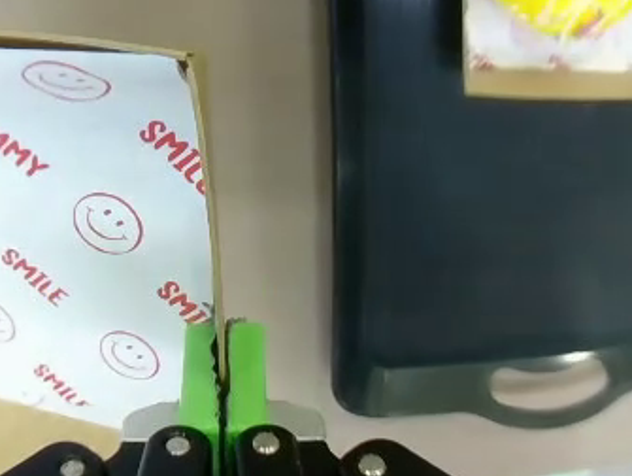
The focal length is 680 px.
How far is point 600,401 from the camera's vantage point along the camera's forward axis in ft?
1.388

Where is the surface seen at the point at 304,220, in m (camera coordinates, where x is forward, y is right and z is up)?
(0.376, -0.006, 0.010)

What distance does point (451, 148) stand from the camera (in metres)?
0.355

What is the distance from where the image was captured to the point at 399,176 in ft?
1.183

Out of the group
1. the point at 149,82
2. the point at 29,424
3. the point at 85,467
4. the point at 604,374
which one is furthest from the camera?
the point at 604,374

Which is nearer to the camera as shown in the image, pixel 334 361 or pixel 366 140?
pixel 366 140

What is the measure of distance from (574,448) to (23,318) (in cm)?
44.6

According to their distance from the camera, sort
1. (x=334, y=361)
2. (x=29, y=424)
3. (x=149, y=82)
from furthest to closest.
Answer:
(x=334, y=361)
(x=29, y=424)
(x=149, y=82)

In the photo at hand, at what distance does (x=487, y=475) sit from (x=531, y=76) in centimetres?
30.7

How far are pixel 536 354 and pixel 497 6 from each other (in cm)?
23.0

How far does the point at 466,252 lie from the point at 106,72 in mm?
296

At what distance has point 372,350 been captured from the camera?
415mm

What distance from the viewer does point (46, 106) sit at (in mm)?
124

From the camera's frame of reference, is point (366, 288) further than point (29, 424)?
Yes

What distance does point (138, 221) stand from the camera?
0.463 feet

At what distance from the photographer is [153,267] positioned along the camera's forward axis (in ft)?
0.488

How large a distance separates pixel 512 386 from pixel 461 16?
0.235 m

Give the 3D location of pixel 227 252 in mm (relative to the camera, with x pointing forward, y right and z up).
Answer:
(382, -49, -8)

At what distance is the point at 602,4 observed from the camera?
28.5 cm

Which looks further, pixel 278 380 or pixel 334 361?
pixel 278 380

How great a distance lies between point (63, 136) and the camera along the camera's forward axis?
5.05 inches

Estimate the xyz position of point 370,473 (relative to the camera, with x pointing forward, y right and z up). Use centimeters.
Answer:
(10.4, 0.9, -3.7)

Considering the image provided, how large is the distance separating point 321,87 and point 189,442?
262 millimetres
